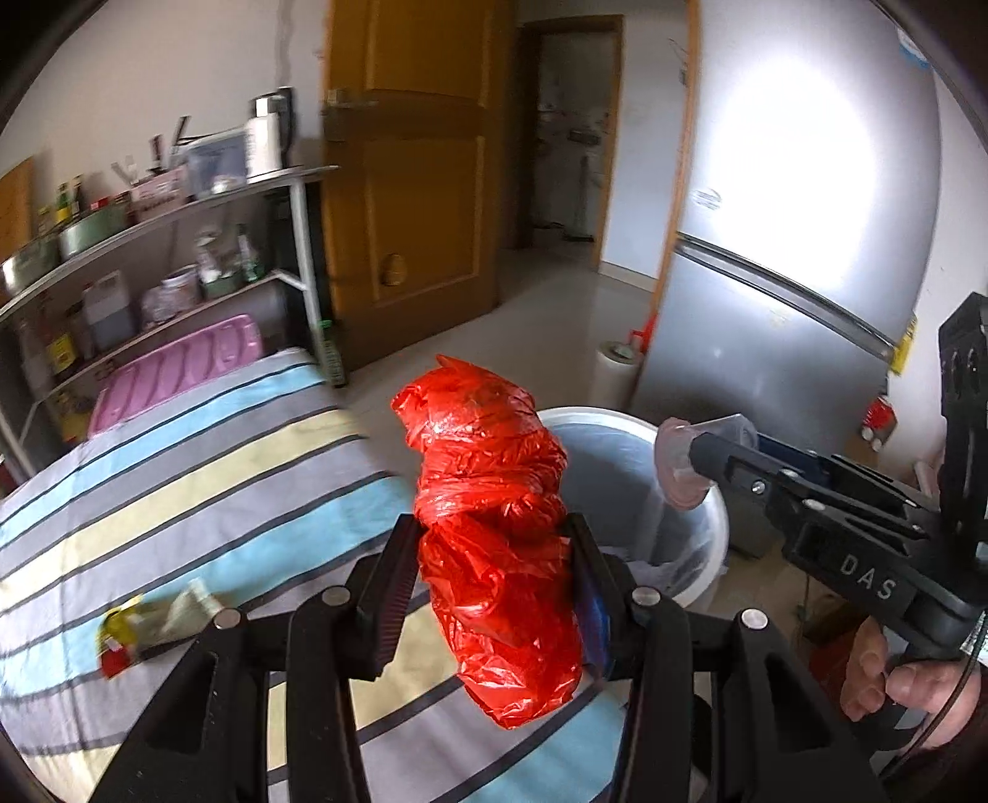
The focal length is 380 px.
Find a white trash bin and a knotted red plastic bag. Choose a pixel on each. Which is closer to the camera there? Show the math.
White trash bin: at (711, 556), depth ~ 26.8 cm
Knotted red plastic bag: at (494, 495), depth ~ 9.8 cm
Comparison: 9.8 < 26.8
Closer to the camera: knotted red plastic bag
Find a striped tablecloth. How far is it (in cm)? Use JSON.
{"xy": [186, 482], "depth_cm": 24.6}
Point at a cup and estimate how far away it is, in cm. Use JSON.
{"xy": [677, 470], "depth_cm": 15.6}
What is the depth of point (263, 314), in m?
1.150
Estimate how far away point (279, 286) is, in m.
1.146
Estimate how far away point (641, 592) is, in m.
0.074
